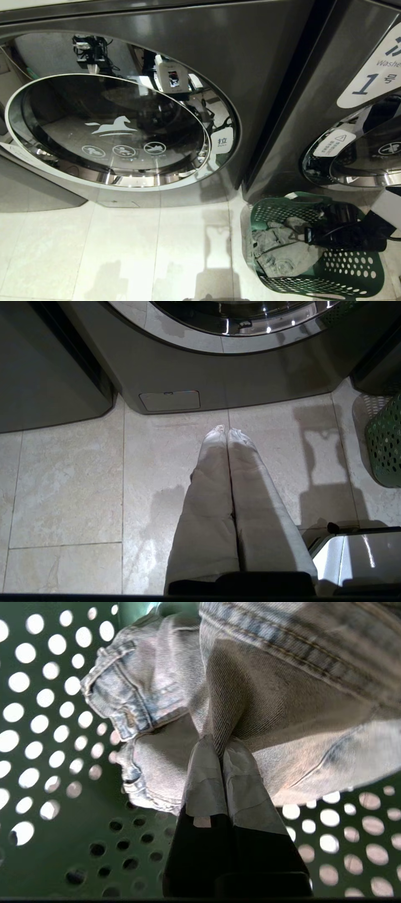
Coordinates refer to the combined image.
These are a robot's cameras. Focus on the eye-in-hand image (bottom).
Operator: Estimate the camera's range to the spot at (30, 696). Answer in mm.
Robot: 241 mm.
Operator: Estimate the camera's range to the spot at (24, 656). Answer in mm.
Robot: 226 mm.
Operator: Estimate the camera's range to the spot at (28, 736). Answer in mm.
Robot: 249 mm.
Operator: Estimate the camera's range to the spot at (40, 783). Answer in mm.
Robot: 267 mm.
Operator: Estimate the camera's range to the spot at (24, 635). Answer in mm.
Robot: 220 mm.
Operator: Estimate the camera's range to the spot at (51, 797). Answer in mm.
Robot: 278 mm.
